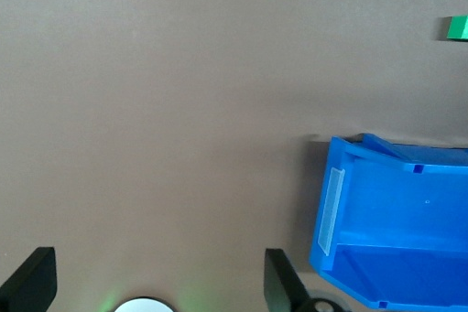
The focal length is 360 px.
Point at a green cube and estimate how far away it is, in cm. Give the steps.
Pixel: (460, 24)
Endpoints: (460, 16), (460, 38)
Apparent size = 38 − 16 = 22 px
Physical size ≈ 3.4 cm
Depth = focal length × physical size ÷ apparent size = 360 × 3.4 ÷ 22 = 55.6 cm
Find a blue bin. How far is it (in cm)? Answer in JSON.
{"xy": [393, 239], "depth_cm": 64.6}
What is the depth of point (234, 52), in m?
0.570
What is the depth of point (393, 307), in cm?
53.6
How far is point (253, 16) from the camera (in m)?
0.554
